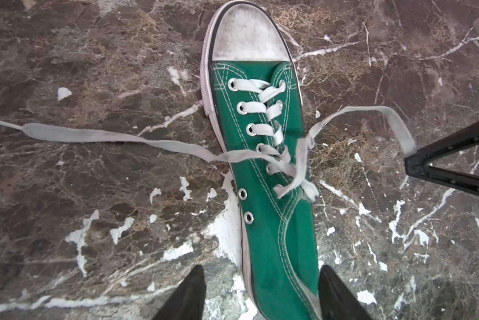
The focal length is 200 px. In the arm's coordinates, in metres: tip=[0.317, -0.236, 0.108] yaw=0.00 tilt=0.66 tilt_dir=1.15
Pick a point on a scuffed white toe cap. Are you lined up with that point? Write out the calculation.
Scuffed white toe cap: at (248, 40)
Spot straight below the gripper: (225, 234)
Offset right in the image ≈ 0.011 m
Offset up in the image ≈ 0.151 m
Image right, in the arm's axes = (cos(yaw), sin(yaw)) = (cos(0.00), sin(0.00)) = (1.000, 0.000)
Image up, in the arm's axes = (-sin(yaw), cos(yaw)) = (0.000, 1.000)
Move = offset right × image right + offset up × image up = 0.011 × (1.000, 0.000) + 0.151 × (0.000, 1.000) = (0.011, 0.151) m
New position = tip + move = (0.317, -0.236) + (0.011, 0.151) = (0.328, -0.085) m
Length of the move = √(0.011² + 0.151²) = 0.151 m
Lined up (within 0.02 m)? 0.151 ≥ 0.02, so no
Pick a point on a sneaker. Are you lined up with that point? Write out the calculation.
Sneaker: at (251, 94)
Spot straight below the gripper: (225, 234)
Offset right in the image ≈ 0.013 m
Offset up in the image ≈ 0.108 m
Image right, in the arm's axes = (cos(yaw), sin(yaw)) = (cos(0.00), sin(0.00)) = (1.000, 0.000)
Image up, in the arm's axes = (-sin(yaw), cos(yaw)) = (0.000, 1.000)
Move = offset right × image right + offset up × image up = 0.013 × (1.000, 0.000) + 0.108 × (0.000, 1.000) = (0.013, 0.108) m
New position = tip + move = (0.317, -0.236) + (0.013, 0.108) = (0.330, -0.128) m
Length of the move = √(0.013² + 0.108²) = 0.109 m
Lined up (within 0.02 m)? 0.109 ≥ 0.02, so no
